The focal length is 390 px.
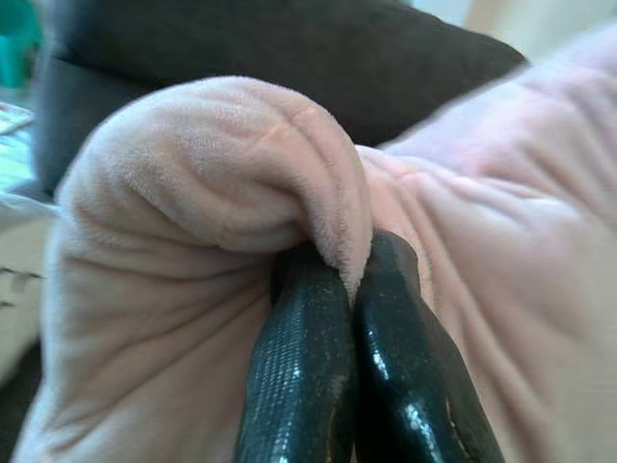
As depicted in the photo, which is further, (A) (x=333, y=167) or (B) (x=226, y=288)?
(B) (x=226, y=288)

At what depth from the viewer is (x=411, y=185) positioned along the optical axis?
12.4cm

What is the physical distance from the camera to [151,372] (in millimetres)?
94

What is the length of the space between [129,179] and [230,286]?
3.7 centimetres

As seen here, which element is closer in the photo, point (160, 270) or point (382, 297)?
point (382, 297)

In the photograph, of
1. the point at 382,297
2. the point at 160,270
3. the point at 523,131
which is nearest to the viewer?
the point at 382,297

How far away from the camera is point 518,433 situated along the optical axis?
0.091 metres

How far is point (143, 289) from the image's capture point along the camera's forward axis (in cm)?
8.8

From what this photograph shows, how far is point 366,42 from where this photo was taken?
0.481 metres

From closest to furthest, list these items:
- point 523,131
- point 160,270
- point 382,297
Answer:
point 382,297 < point 160,270 < point 523,131

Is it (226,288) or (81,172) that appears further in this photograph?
(226,288)

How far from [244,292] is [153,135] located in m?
0.045

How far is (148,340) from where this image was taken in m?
0.093

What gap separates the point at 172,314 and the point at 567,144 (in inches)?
5.72

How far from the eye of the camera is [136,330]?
91 millimetres

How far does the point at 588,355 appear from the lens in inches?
3.88

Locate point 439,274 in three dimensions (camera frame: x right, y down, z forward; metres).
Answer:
(0.035, 0.013, 0.107)

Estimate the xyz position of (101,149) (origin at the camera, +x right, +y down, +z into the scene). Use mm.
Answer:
(-39, -15, 72)

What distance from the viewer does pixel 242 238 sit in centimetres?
7.8

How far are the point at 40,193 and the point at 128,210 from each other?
50.7cm

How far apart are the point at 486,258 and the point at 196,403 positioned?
86 mm

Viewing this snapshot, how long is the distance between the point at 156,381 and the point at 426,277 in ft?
0.241

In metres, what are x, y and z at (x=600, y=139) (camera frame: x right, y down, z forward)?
(0.105, -0.032, 0.143)
